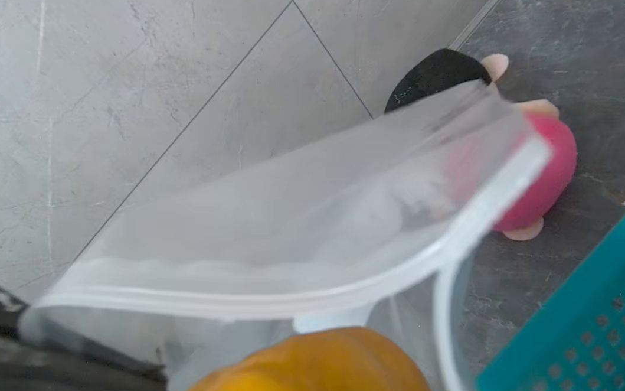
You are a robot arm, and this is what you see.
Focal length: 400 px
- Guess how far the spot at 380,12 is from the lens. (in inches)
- 21.5 in
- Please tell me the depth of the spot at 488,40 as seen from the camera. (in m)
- 0.501 m
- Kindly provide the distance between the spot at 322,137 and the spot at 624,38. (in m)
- 0.330 m
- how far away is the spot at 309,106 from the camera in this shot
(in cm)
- 54.3 cm
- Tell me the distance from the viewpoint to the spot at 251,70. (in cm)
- 49.4 cm
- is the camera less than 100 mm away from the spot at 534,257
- no
